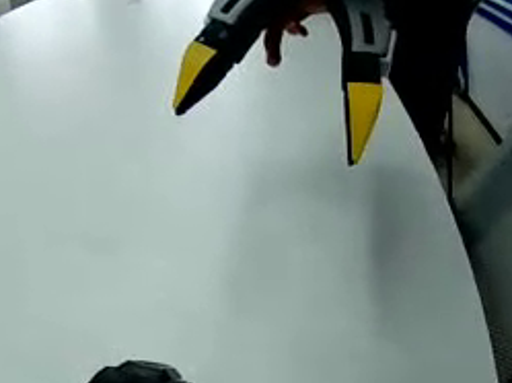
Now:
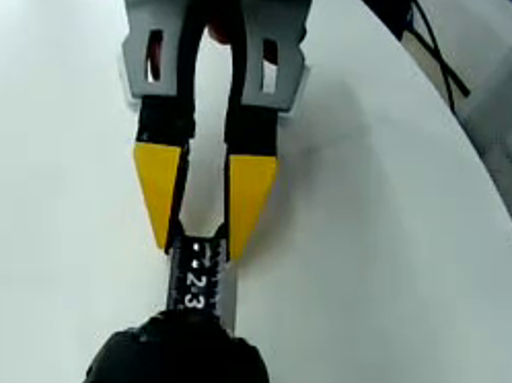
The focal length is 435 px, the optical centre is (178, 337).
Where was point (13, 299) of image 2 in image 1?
[53, 342]
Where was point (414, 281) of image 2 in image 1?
[367, 353]
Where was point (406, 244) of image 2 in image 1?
[367, 322]
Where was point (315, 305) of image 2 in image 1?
[276, 368]
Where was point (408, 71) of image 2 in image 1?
[415, 159]
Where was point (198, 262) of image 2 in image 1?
moved
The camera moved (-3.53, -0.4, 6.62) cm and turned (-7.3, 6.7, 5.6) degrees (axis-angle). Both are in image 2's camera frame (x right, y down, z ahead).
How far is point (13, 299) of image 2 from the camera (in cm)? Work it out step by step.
In image 1: (53, 342)
Lens distortion: too large to triangulate
Estimated depth ≈ 19.9 cm
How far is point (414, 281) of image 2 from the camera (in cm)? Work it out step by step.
In image 1: (367, 353)
Lens distortion: too large to triangulate
Estimated depth ≈ 20.1 cm
